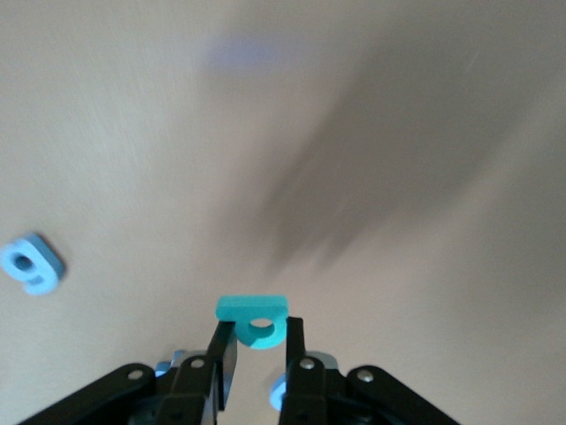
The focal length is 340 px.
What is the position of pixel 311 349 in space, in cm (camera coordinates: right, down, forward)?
(1.9, 9.7, 24.6)

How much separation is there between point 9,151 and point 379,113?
19.5cm

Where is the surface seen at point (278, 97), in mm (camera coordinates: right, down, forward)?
(-4, -60, 177)

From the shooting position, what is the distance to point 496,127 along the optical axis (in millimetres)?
194

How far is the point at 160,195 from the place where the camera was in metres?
0.19

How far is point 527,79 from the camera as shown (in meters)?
0.18

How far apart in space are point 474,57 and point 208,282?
0.20m

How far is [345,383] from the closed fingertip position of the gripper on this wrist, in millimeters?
60

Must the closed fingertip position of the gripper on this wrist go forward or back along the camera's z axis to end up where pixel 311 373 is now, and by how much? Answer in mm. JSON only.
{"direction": "back", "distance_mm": 51}

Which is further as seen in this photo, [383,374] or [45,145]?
[45,145]

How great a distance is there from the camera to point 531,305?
0.25 meters

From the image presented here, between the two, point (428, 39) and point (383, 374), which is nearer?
point (383, 374)

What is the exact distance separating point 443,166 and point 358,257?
7.5 centimetres

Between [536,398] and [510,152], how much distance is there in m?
0.23

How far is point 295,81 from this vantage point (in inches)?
6.87

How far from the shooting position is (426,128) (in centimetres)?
19.0

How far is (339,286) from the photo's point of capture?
22.6cm

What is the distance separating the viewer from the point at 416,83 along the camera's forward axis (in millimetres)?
180

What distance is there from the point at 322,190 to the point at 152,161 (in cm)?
9.5

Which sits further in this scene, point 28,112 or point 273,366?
point 273,366

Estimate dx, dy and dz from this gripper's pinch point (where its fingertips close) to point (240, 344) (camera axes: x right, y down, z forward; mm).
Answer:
(-21, 32, 74)

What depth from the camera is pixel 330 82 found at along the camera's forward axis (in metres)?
0.18

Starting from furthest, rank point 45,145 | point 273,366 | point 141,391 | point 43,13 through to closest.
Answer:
point 273,366
point 45,145
point 43,13
point 141,391

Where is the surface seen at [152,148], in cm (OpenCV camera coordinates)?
(-7.0, -3.5, 18.0)

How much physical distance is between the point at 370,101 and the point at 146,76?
11.5cm

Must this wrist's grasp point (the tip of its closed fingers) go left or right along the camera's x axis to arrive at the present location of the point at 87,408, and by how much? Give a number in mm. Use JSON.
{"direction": "left", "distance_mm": 45}

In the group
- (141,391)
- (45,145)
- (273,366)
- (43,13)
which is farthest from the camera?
(273,366)
